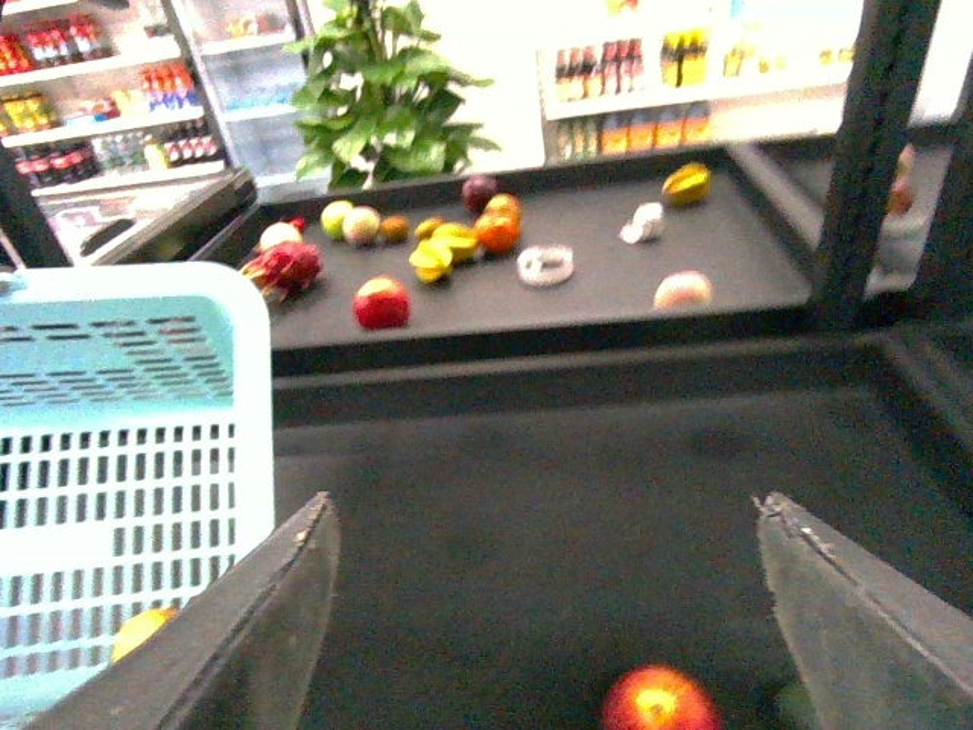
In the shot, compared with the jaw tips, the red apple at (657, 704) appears lower.
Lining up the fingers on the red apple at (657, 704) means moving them 4.3 inches right and 13.4 inches down.
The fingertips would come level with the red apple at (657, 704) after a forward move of 6.7 inches.
